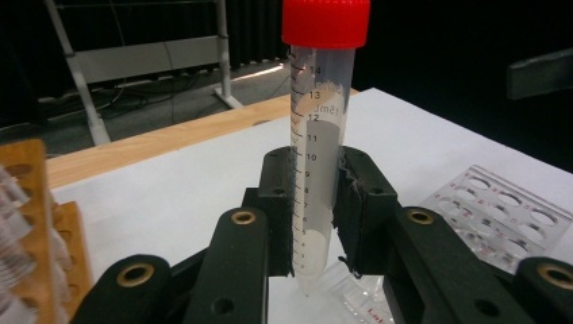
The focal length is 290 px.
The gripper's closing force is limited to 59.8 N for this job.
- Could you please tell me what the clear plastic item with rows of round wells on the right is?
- It looks like a multi-well plate.
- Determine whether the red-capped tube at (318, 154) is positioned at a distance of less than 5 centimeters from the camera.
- no
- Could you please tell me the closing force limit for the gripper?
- 59.8 N
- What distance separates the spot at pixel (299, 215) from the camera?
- The depth is 9.2 centimeters.
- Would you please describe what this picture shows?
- A black gripper holds a clear graduated tube with a red cap above a white tabletop, with a wooden rack on the left and a clear multi-well plate on the right.
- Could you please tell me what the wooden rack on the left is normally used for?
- It is normally used for holding tubes upright.
